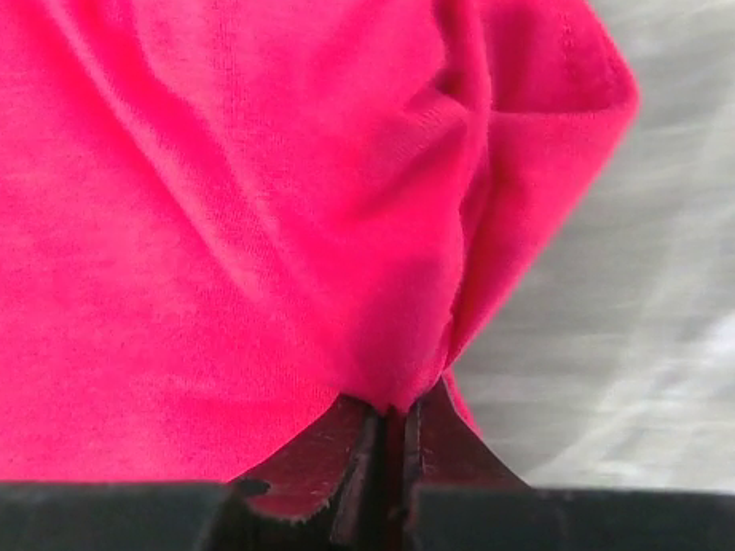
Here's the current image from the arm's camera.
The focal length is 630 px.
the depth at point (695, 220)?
Close to 7in.
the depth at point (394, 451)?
Close to 3in.
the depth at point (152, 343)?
Close to 6in.
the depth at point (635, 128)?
Close to 6in.
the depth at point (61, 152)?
Close to 6in.
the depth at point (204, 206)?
Close to 6in.
